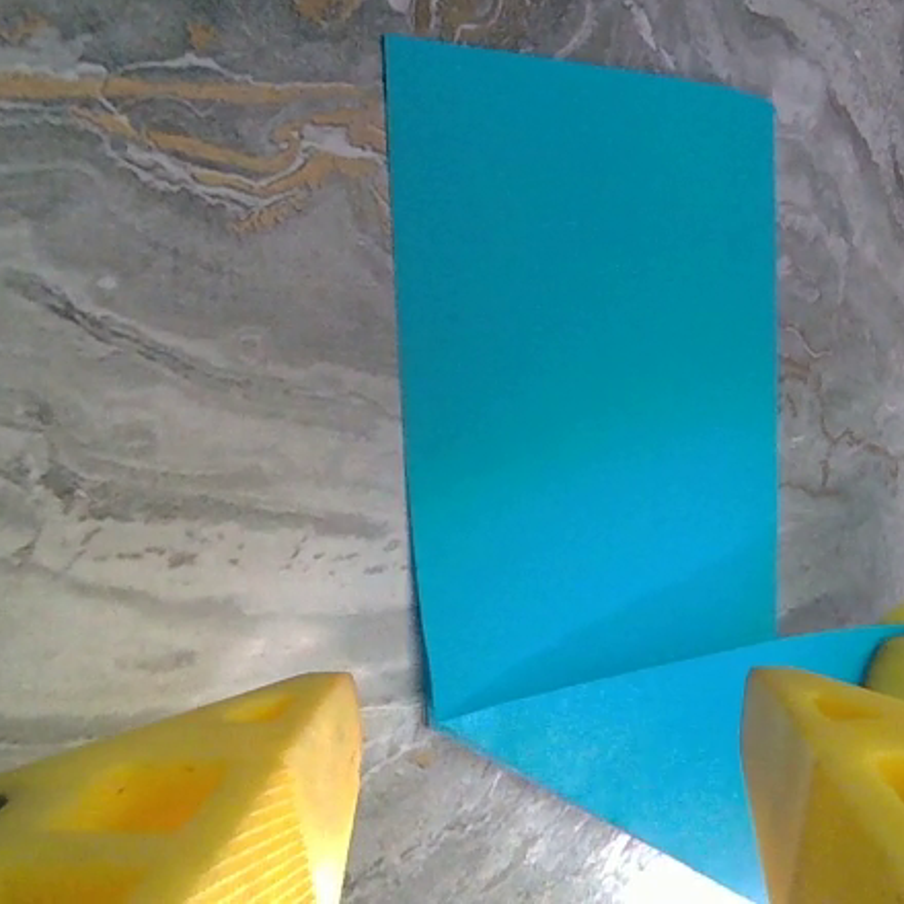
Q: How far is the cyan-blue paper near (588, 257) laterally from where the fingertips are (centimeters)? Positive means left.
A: -0.7
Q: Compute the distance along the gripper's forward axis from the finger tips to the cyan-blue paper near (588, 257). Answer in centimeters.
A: 6.5
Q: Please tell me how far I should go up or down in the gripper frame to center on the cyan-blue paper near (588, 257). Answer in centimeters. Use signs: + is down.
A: -3.6
